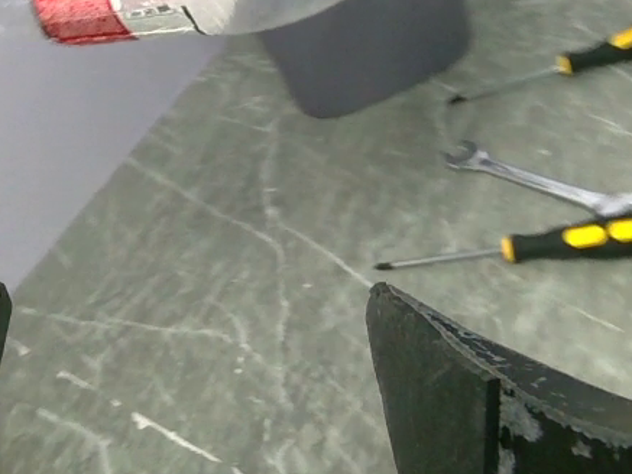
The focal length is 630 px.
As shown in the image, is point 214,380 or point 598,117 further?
point 598,117

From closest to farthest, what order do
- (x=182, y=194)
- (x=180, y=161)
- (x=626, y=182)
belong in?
(x=626, y=182)
(x=182, y=194)
(x=180, y=161)

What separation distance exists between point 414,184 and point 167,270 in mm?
251

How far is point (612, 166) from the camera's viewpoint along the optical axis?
515mm

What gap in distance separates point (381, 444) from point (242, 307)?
17.8 cm

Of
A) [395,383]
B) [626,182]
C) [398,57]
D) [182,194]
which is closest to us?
[395,383]

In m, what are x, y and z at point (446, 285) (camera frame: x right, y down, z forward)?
(0.095, 0.036, 0.495)

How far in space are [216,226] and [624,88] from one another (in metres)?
0.38

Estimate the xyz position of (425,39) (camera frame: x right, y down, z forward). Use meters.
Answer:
(0.106, -0.196, 0.640)

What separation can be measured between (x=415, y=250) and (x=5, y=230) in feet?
1.51

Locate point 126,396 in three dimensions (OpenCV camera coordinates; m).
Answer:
(-0.165, 0.140, 0.528)

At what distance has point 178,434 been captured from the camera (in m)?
0.48

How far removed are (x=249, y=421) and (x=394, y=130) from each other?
1.043 ft

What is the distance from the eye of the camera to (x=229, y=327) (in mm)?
540

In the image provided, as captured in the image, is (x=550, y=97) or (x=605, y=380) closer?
(x=605, y=380)

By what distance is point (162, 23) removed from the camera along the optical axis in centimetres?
28.2

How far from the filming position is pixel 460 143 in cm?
58.9

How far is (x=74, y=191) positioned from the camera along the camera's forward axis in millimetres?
741

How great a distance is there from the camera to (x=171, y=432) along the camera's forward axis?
19.19 inches

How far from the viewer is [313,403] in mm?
464

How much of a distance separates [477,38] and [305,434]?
45.7 cm

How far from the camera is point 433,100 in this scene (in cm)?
64.3

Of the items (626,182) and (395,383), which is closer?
(395,383)
